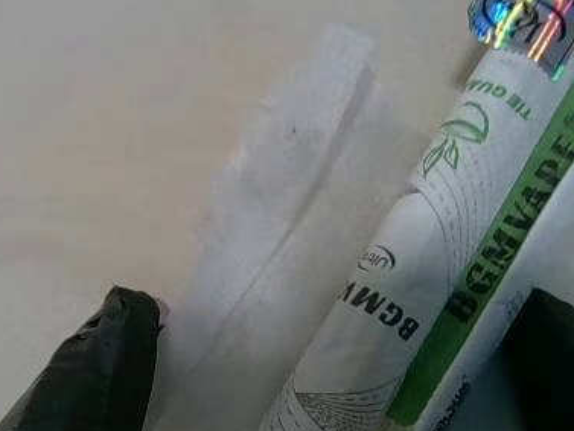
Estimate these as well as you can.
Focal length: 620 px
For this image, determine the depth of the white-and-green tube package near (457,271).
0.082 m
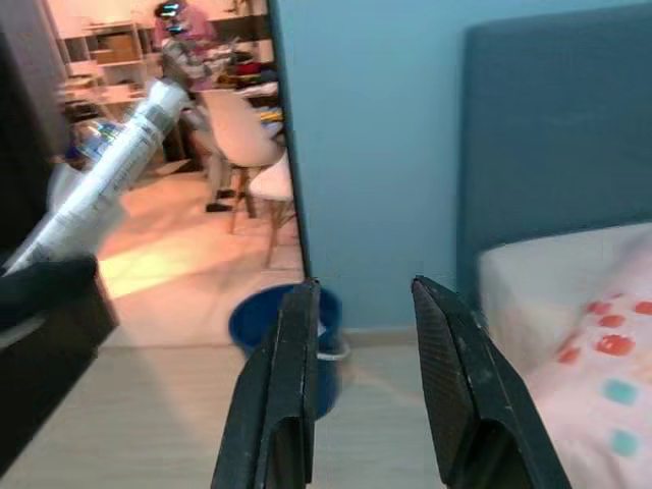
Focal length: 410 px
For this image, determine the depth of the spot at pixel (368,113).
1.003 m
